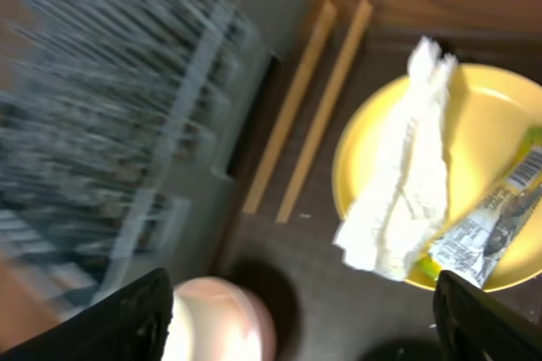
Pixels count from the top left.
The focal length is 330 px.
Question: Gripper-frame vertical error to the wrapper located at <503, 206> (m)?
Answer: Down 0.040 m.

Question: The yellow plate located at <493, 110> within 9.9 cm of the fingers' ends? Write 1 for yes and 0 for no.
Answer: 0

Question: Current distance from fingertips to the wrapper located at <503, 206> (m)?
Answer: Around 0.196 m.

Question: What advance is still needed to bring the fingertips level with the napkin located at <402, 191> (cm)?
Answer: Around 17.5 cm.

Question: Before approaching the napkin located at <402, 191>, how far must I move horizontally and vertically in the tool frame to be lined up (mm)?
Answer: Right 86 mm, down 52 mm.

